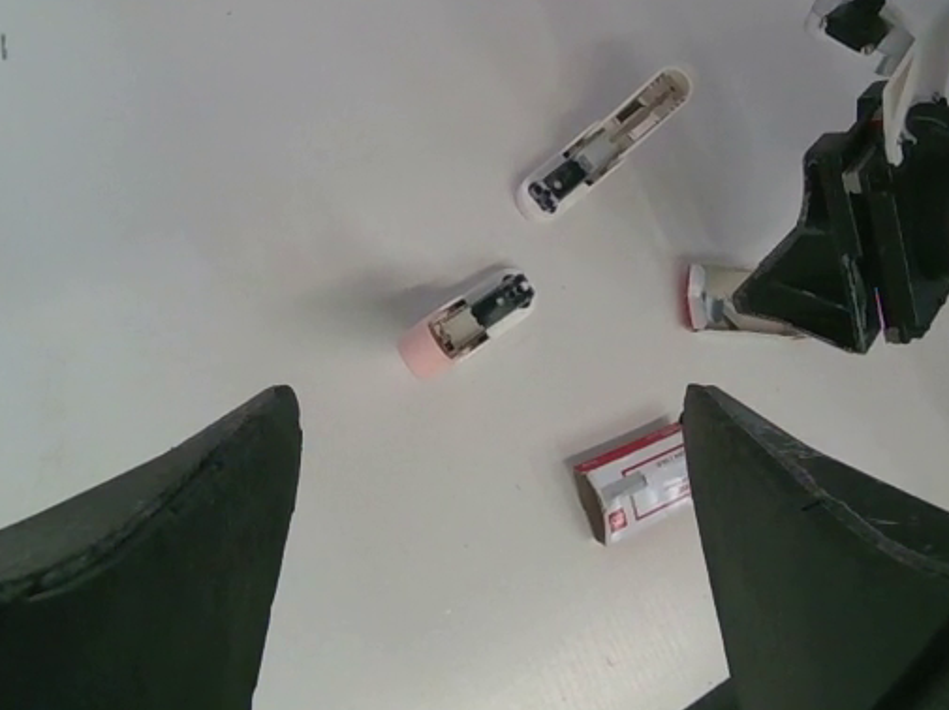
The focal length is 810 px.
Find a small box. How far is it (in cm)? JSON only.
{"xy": [632, 479], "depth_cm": 40.2}
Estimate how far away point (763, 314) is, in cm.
41.6
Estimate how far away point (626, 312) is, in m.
0.442
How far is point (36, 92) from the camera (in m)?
0.362
